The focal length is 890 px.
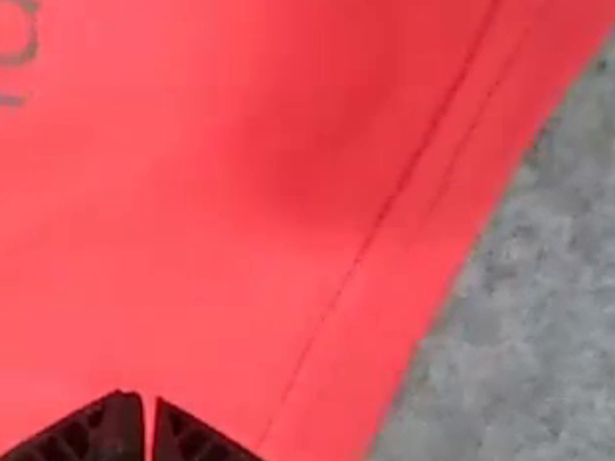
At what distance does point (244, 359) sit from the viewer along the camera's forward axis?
0.550 feet

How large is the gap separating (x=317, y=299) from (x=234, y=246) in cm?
1.9

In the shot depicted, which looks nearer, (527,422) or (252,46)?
(252,46)

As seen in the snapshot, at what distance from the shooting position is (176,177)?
0.15 m

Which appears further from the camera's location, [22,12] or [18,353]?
[18,353]

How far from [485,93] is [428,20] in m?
0.01

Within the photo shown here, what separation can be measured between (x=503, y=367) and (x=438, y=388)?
13 millimetres

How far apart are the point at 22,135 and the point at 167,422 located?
0.06 metres

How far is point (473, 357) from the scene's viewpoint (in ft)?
0.56

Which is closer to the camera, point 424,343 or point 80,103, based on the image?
point 80,103

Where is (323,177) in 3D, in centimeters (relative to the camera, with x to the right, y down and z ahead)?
(0.3, -0.9, 15.2)

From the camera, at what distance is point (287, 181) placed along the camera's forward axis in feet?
0.50

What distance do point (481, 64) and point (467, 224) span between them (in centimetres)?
2.8

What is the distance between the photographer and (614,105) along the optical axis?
151 mm

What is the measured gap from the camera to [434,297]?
16.4cm

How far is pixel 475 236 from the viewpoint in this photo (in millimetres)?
159

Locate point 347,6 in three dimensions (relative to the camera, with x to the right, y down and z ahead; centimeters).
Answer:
(0.6, -3.4, 14.1)

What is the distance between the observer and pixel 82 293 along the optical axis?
0.16 m

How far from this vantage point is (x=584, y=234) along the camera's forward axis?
0.526ft

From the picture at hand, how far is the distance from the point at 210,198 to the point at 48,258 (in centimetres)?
3.2

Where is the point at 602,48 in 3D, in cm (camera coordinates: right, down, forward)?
(4.5, -2.8, 14.6)
